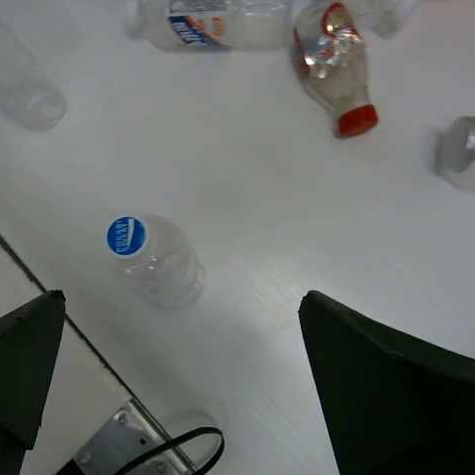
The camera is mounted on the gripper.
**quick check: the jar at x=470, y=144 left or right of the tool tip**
Right.

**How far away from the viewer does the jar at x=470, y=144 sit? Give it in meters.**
0.363 m.

